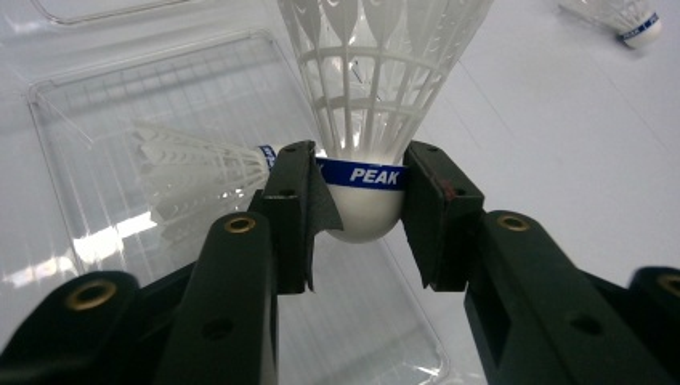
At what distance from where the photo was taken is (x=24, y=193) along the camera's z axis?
18.5 centimetres

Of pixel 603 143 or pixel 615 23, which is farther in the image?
pixel 615 23

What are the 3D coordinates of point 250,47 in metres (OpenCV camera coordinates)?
(-0.063, -0.102, 0.243)

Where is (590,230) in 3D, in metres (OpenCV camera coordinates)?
(0.172, 0.026, 0.237)

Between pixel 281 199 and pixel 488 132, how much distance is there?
0.22m

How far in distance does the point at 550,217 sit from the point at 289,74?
204 mm

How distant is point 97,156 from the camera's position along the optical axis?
198 mm

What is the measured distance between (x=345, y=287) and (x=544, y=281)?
0.470 ft

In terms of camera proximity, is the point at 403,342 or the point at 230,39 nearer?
the point at 403,342

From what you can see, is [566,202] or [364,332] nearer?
[364,332]

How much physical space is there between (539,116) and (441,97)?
0.262 ft

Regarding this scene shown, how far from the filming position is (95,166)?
196mm

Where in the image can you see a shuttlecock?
(377, 97)

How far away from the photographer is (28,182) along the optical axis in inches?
7.37

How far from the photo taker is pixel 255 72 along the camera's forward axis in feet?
0.78

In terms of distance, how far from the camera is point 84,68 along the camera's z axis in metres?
0.22

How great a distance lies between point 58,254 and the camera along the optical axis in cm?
17.8

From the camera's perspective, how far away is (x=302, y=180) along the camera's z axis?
0.285 feet
